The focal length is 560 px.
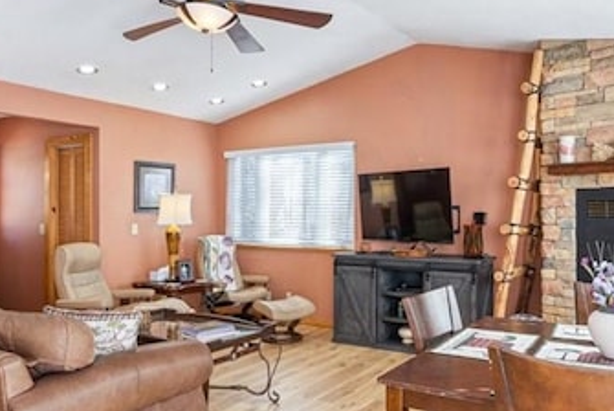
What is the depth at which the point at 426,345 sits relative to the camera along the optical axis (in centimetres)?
224

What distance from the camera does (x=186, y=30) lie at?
14.8ft

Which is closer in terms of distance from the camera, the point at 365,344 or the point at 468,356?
the point at 468,356

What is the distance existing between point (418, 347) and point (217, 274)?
4.15m

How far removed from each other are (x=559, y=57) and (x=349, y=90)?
7.64 feet

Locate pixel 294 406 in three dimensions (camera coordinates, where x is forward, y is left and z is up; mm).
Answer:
(3756, 75, -1357)

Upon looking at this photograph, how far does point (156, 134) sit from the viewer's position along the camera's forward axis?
6.42 metres

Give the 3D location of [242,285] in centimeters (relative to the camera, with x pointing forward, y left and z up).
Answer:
(631, 70, -90)

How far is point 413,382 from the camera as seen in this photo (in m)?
1.67

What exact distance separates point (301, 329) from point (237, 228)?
1.57m

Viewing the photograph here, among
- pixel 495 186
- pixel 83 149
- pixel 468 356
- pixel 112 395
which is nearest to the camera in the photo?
pixel 468 356

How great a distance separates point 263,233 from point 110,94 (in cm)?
225

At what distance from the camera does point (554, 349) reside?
1981 millimetres

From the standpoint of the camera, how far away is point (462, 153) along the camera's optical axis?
5244 millimetres

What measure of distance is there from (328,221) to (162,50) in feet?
8.16

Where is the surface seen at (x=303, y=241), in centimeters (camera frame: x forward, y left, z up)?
(640, 2, -42)

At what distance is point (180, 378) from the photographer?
2640 mm

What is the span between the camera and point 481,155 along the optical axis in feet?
16.9

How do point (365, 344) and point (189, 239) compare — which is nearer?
point (365, 344)

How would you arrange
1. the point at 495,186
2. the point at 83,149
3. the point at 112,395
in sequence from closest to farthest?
the point at 112,395 < the point at 495,186 < the point at 83,149

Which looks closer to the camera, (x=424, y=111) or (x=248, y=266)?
(x=424, y=111)

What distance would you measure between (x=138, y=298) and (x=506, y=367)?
15.2 ft

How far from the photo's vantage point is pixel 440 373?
1741 millimetres
